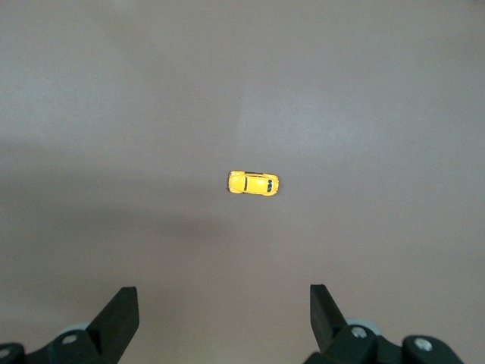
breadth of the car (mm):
44
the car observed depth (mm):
599
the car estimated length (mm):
107
